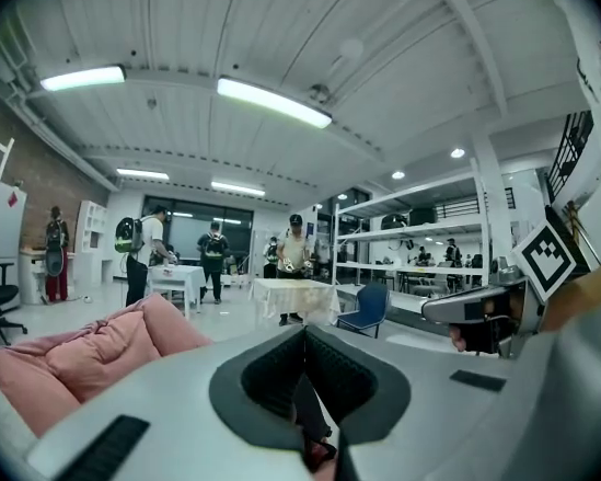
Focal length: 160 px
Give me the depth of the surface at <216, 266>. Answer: 331.5 centimeters
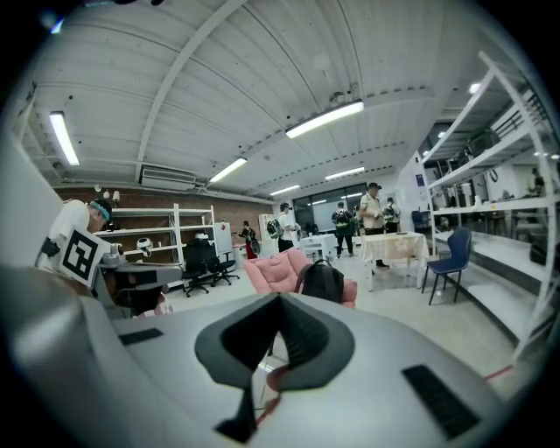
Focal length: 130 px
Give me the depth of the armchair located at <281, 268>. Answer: 112.7 centimeters
